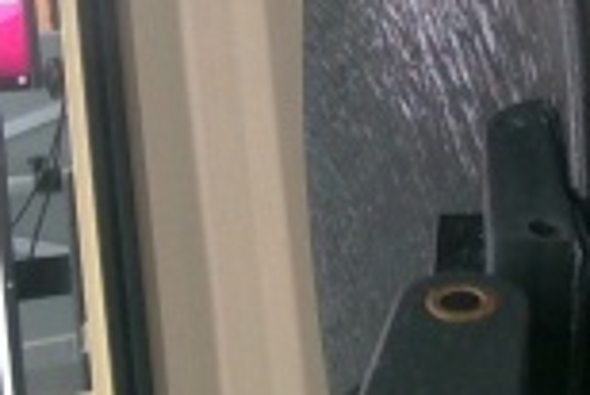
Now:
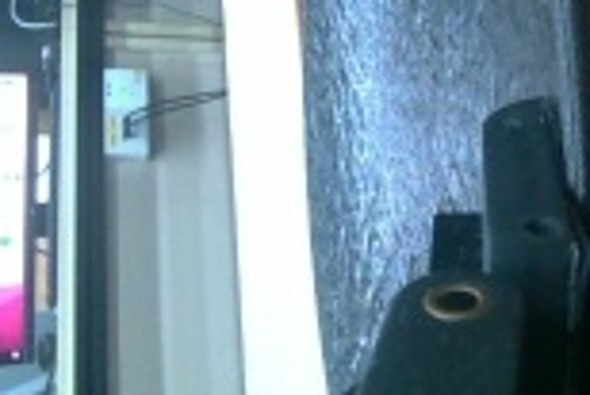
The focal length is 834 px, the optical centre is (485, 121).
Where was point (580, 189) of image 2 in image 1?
on the gripper
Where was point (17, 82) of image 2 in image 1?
out of view
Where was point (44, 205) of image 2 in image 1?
out of view
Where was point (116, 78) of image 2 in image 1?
out of view
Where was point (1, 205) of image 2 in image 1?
out of view
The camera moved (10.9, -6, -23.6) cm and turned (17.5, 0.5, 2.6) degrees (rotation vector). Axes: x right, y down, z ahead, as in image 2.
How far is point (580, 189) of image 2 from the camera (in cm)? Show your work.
Same point in image 1: it moves with the camera, so can't triangulate
Depth: about 8.7 cm
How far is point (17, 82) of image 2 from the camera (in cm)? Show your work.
Same point in image 1: out of view, so can't triangulate
Depth: about 176.5 cm
